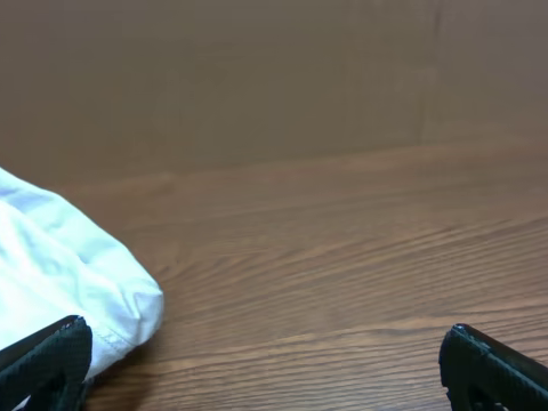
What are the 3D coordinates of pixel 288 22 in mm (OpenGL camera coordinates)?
(20, 256, -517)

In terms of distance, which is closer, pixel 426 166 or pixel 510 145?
pixel 426 166

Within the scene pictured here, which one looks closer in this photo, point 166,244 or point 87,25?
point 166,244

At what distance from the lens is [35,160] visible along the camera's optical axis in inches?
22.03

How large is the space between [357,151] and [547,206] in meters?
0.284

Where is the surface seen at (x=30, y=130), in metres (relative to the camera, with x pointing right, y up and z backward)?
(-0.357, 0.109, -0.535)

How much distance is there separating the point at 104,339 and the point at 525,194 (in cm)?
51.6

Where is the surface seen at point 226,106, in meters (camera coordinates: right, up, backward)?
(-0.072, 0.150, -0.565)

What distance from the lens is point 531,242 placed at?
0.398 meters

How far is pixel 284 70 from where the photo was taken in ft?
1.810

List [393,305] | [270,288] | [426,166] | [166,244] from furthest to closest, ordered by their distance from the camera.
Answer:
[426,166]
[166,244]
[270,288]
[393,305]

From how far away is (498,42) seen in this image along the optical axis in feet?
1.923

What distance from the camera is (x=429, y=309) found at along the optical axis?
323 millimetres

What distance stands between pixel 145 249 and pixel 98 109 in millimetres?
247

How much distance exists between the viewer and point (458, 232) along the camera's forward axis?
42.2cm

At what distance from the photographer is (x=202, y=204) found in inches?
20.03

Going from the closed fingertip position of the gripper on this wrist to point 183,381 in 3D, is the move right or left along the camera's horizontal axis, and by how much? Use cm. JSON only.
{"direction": "left", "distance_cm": 6.5}

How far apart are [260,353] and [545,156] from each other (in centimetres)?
56.2

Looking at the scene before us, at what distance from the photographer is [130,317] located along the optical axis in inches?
8.92

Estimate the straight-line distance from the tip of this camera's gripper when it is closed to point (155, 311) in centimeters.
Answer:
17.2

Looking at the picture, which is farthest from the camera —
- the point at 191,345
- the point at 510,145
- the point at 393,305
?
the point at 510,145

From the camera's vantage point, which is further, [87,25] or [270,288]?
[87,25]

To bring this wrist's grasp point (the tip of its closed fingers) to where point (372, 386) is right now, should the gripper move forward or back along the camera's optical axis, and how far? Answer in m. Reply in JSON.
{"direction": "forward", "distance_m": 0.168}

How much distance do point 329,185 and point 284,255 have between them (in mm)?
173

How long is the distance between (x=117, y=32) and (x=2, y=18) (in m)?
0.135

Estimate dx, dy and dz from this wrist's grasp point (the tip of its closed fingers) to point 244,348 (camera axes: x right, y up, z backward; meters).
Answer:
(-0.021, -0.081, -0.202)

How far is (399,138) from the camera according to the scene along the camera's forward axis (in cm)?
64.6
